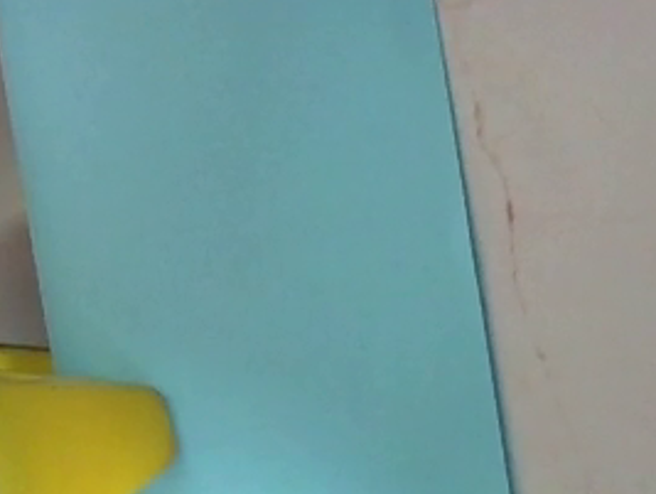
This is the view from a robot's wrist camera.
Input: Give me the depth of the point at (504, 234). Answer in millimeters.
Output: Approx. 160 millimeters.
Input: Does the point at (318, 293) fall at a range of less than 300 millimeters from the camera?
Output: Yes.
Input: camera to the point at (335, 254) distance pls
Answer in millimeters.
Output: Approx. 180 millimeters.
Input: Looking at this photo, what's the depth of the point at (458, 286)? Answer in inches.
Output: Approx. 6.5 inches.
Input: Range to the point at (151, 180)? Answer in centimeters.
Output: Approx. 20.2 centimeters.
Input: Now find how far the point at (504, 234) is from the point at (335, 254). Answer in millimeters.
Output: Approx. 34 millimeters.
